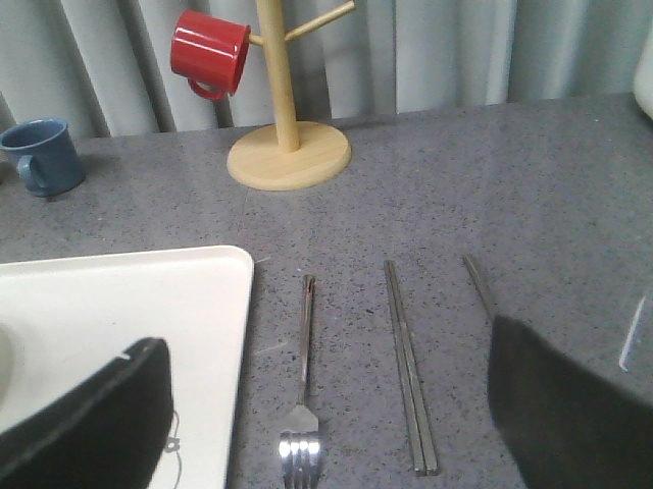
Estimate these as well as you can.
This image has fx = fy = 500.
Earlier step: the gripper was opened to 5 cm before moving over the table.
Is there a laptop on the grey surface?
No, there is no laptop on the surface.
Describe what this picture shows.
A speckled grey tabletop holds a white tray, a fork, a pair of chopsticks, a blue mug and a wooden stand with a red mug hanging on it, with dark blurry gripper fingers in the foreground.
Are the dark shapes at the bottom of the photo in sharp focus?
No, they look blurry, while the objects on the table are much clearer.
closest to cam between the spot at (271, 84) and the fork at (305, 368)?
the fork at (305, 368)
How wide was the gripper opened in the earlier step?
The gripper was opened to 5 cm.
